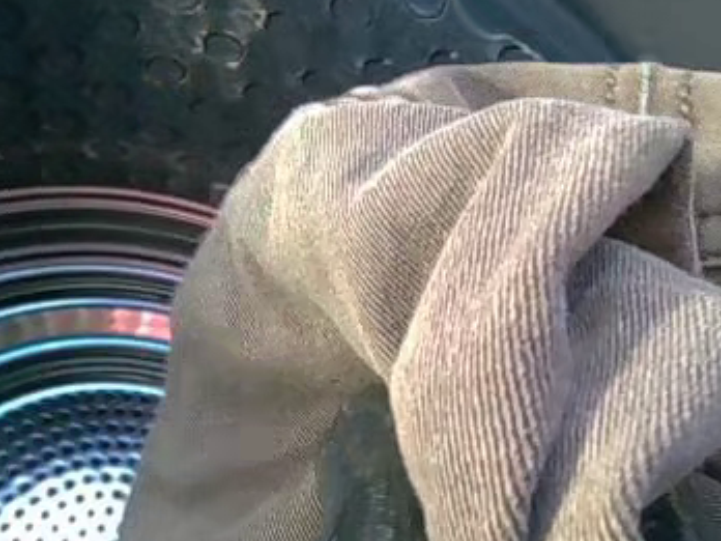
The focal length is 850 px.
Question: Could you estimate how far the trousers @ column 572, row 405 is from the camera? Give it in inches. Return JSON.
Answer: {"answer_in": 2.4}

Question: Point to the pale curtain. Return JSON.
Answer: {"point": null}

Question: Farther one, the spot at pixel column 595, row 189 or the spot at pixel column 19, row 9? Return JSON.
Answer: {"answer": "spot at pixel column 19, row 9"}

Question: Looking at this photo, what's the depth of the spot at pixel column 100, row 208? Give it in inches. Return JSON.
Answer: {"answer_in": 23.8}

